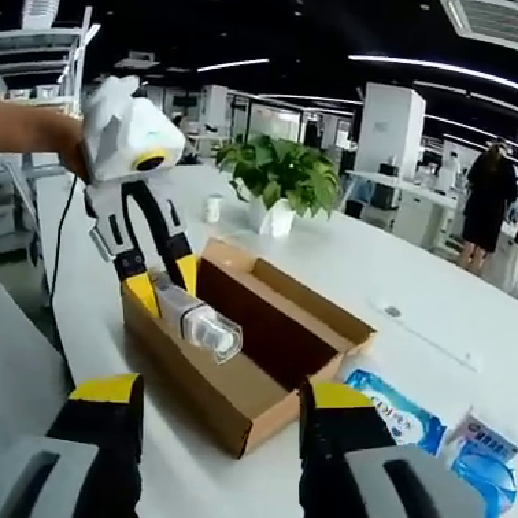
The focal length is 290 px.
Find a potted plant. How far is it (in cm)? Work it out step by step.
Pixel: (288, 178)
Edges: (261, 136), (297, 213)
Apparent size = √((297 − 261)² + (213 − 136)²) = 85 px
Actual size ≈ 24.3 cm
Depth = focal length × actual size / apparent size = 290 × 24.3 / 85 = 82.9 cm
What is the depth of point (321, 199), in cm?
77.6
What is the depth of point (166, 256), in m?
0.27
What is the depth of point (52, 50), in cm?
188.1
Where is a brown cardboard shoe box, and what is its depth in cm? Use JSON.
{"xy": [298, 332], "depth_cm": 36.3}
